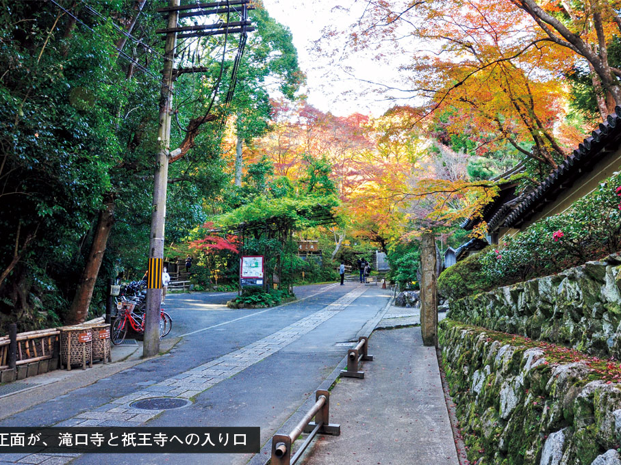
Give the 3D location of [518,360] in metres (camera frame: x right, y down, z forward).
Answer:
(1.98, 1.21, 4.21)

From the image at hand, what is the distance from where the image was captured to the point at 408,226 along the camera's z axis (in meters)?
24.7

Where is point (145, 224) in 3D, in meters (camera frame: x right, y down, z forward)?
(-5.11, -0.24, 14.05)

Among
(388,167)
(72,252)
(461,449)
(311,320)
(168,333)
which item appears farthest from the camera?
(388,167)

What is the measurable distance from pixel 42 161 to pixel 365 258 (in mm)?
40648

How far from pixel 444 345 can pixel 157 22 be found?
464 inches

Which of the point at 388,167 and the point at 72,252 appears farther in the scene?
the point at 388,167

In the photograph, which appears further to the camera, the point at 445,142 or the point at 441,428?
the point at 445,142

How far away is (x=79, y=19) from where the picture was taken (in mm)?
9461

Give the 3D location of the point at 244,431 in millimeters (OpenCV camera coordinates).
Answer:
(-857, 2573, 5830)

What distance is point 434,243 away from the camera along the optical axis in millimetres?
11923

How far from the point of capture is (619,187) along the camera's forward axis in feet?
11.6

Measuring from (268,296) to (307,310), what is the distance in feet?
9.93

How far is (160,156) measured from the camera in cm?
1195

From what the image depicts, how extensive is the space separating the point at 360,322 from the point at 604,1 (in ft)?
41.2

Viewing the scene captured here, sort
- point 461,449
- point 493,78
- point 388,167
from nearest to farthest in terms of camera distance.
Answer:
1. point 461,449
2. point 493,78
3. point 388,167

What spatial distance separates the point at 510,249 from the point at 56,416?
7.01 metres

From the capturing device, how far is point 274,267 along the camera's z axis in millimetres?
26646

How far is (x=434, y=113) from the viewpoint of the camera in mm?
9960

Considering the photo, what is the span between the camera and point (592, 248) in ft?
15.6

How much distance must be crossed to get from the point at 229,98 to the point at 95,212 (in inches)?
244

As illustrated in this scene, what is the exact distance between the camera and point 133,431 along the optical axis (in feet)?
19.2

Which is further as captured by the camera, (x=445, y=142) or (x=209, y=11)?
(x=445, y=142)
